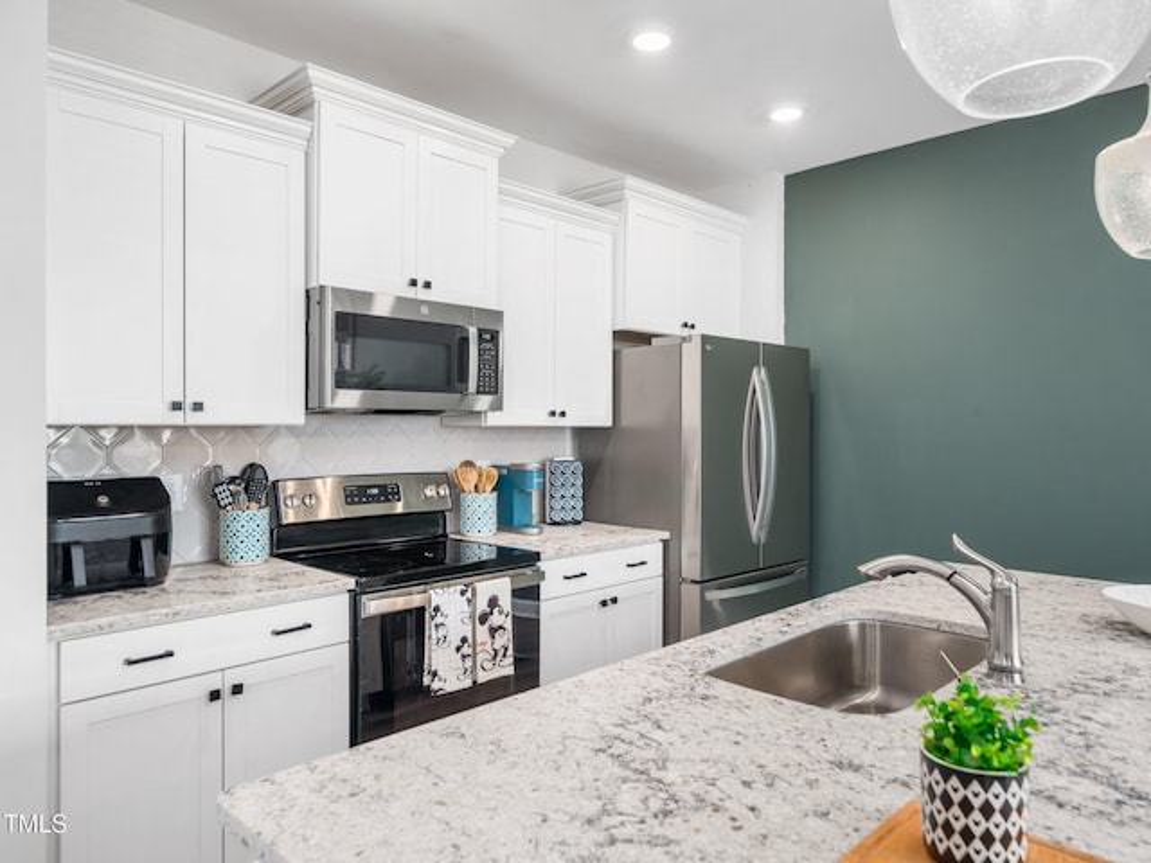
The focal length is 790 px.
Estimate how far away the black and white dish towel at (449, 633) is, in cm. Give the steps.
Edge pixels: (448, 585), (448, 694)
Physical size ≈ 34.0 cm
Size in pixels = 694 − 585 = 109 px
Depth = focal length × physical size ÷ size in pixels = 790 × 34.0 ÷ 109 = 246.4 cm
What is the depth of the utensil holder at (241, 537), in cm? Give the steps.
Edge pixels: (244, 510), (244, 566)
Physical size ≈ 17.7 cm
Size in pixels = 566 − 510 = 56 px
Depth = focal length × physical size ÷ size in pixels = 790 × 17.7 ÷ 56 = 249.7 cm
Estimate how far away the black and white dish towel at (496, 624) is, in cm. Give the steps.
Edge pixels: (492, 579), (494, 679)
Physical size ≈ 33.0 cm
Size in pixels = √((494 − 492)² + (679 − 579)²) = 100 px
Depth = focal length × physical size ÷ size in pixels = 790 × 33.0 ÷ 100 = 260.7 cm
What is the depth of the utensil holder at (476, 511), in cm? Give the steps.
Edge pixels: (478, 492), (478, 537)
Physical size ≈ 18.2 cm
Size in pixels = 537 − 492 = 45 px
Depth = focal length × physical size ÷ size in pixels = 790 × 18.2 ÷ 45 = 319.5 cm
